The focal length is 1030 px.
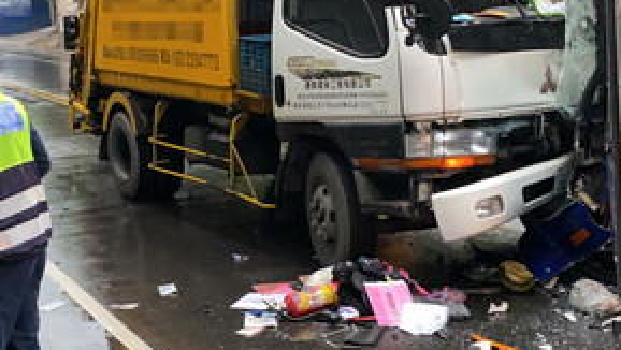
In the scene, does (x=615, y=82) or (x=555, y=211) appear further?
(x=555, y=211)

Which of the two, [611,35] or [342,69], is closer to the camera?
[611,35]

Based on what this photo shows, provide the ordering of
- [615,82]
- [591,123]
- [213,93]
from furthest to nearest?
[213,93], [591,123], [615,82]

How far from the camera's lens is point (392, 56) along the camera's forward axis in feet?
22.4

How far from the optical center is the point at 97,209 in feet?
33.9

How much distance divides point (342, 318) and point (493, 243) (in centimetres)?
222

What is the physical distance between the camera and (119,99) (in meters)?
10.6

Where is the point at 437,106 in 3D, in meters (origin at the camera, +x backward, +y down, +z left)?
(-6.71, -0.44, -0.80)

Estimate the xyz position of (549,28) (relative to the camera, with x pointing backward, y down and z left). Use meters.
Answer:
(-7.21, -0.98, -1.59)

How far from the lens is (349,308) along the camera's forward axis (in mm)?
6713

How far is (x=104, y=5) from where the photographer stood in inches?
429

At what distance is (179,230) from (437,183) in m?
3.14

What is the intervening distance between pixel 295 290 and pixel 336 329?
0.69 m

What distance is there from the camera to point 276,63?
7.91m

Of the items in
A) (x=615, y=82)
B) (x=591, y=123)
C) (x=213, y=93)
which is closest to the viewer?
(x=615, y=82)

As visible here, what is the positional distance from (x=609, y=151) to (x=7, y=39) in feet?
153

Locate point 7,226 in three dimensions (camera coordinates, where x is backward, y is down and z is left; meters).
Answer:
(-4.10, 0.21, 1.23)

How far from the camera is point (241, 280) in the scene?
7.62m

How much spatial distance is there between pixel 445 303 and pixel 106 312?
2269 millimetres

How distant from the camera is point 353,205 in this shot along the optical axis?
7.38 m

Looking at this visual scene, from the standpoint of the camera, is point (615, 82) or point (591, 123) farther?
point (591, 123)

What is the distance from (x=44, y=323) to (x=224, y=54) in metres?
2.82

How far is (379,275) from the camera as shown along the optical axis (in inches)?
271
